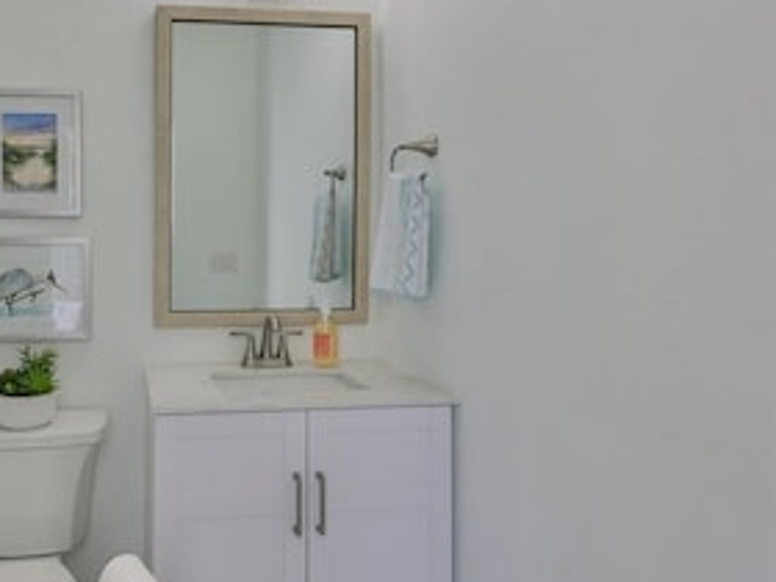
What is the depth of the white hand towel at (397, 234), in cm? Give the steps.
Edge pixels: (410, 170), (399, 295)
Actual size ≈ 32.7 cm
Apparent size = √((410 − 399)² + (295 − 170)²) = 125 px
Focal length ≈ 740 px
Depth = focal length × actual size ÷ apparent size = 740 × 32.7 ÷ 125 = 193.6 cm
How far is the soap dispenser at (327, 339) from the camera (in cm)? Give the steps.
Edge pixels: (325, 303), (325, 368)
Actual size ≈ 19.2 cm
Apparent size = 368 − 303 = 65 px
Depth = focal length × actual size ÷ apparent size = 740 × 19.2 ÷ 65 = 218.6 cm
